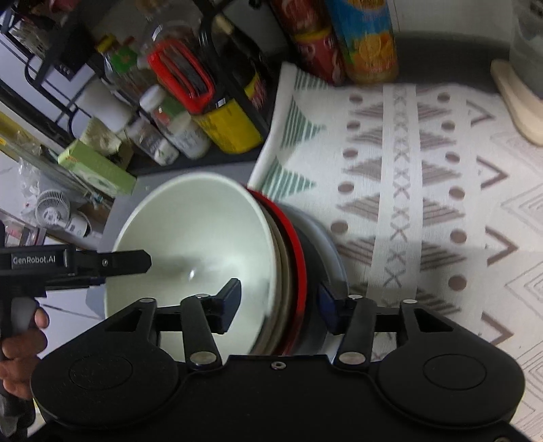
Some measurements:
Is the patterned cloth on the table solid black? No, the cloth is white with a grey and green pattern.
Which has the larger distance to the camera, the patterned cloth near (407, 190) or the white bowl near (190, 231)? the patterned cloth
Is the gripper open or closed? The gripper is open, with a gap between its two black fingers.
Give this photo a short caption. Gripper over nested bowls on a table
